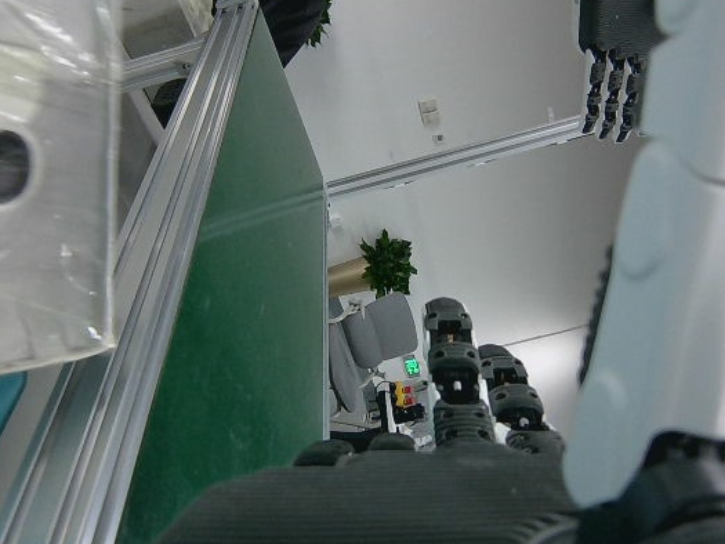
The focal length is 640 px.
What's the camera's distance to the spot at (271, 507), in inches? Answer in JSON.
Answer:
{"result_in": 3.4}
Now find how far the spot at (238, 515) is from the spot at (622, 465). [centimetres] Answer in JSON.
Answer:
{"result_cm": 5.2}
